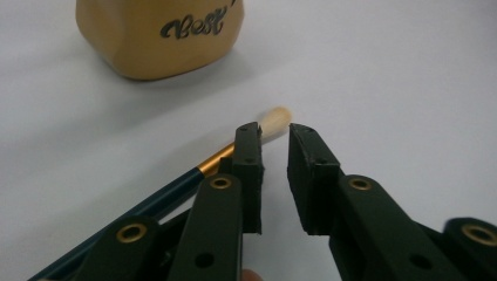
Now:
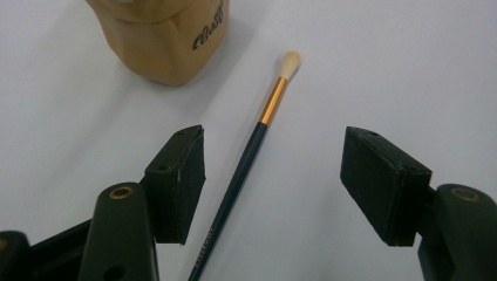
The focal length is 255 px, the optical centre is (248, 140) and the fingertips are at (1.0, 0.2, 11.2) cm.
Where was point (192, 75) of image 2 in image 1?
[153, 77]
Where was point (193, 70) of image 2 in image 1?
[155, 68]
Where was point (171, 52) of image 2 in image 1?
[127, 18]
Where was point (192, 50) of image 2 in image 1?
[160, 37]
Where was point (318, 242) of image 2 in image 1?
out of view
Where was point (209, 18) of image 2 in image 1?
[197, 10]
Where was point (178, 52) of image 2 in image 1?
[136, 23]
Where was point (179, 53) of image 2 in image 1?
[138, 26]
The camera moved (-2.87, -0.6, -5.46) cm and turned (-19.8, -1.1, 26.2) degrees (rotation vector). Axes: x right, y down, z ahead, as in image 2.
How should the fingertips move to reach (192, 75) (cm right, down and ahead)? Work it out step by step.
In image 1: (153, 77)
Lens distortion: small
With the camera's turn undone = (153, 77) rotated by (19.8, 1.1, -26.2) degrees = (106, 32)
Shift in x = 106 − 192 = -86 px
Pixels from centre = 106 − 248 = -142 px
Depth = (focal length × move right − pixels from centre × move ahead) ÷ shift = (255 × (-2.87) − (-142) × (-5.46)) ÷ (-86) = (-731.85 − 775.32) ÷ (-86) = -1507.17 ÷ (-86) = 17.5 cm
Right of the camera = (x − centre x) × depth ÷ focal length = (192 − 248) × 17.5 ÷ 255 = -3.8 cm
Down from the camera = (y − centre y) × depth ÷ focal length = (75 − 140) × 17.5 ÷ 255 = -4.5 cm
Offset = (right, down, depth) − fingertips = (-3.8, -4.5, 17.5) − (1.0, 0.2, 11.2) = (-4.8, -4.7, 6.3) cm
Is that point where the fingertips would close? no
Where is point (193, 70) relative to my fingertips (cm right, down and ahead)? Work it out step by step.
In image 1: (155, 68)
Lens distortion: small
With the camera's turn undone = (155, 68) rotated by (19.8, 1.1, -26.2) degrees = (101, 21)
Shift in x = 101 − 193 = -92 px
Pixels from centre = 101 − 248 = -147 px
Depth = (focal length × move right − pixels from centre × move ahead) ÷ shift = (255 × (-2.87) − (-147) × (-5.46)) ÷ (-92) = (-731.85 − 802.62) ÷ (-92) = -1534.47 ÷ (-92) = 16.7 cm
Right of the camera = (x − centre x) × depth ÷ focal length = (193 − 248) × 16.7 ÷ 255 = -3.6 cm
Down from the camera = (y − centre y) × depth ÷ focal length = (70 − 140) × 16.7 ÷ 255 = -4.6 cm
Offset = (right, down, depth) − fingertips = (-3.6, -4.6, 16.7) − (1.0, 0.2, 11.2) = (-4.6, -4.8, 5.5) cm
Is that point where the fingertips would close? no
